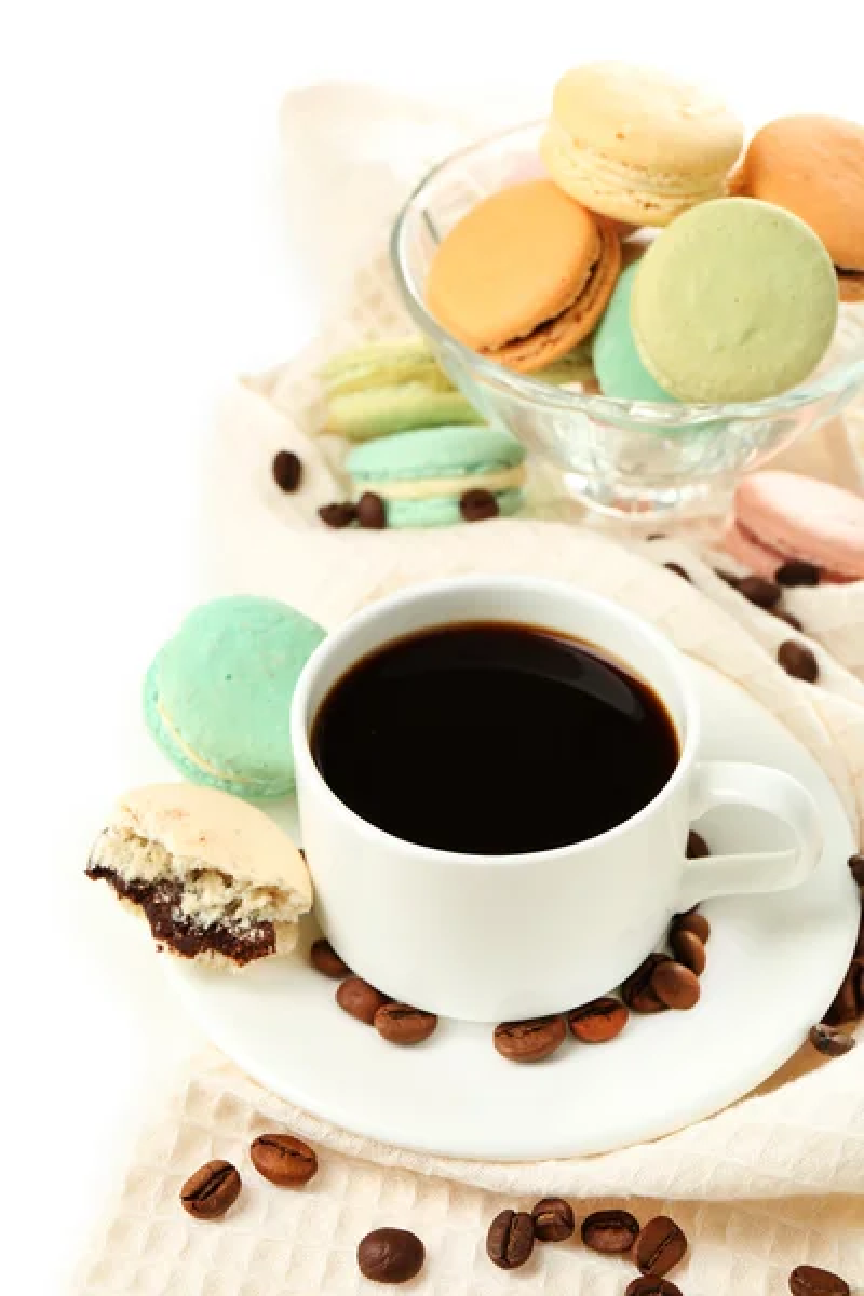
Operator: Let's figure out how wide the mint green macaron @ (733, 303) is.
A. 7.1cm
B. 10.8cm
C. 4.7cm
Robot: C.
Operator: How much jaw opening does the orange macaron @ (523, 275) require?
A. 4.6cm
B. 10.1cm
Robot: A.
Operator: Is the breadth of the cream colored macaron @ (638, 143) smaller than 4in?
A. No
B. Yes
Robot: B.
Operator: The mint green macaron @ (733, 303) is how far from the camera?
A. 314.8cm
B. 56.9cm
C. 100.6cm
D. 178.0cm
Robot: B.
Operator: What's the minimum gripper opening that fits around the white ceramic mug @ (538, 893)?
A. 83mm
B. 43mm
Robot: A.
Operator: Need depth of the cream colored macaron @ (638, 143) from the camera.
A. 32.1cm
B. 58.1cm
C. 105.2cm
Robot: B.
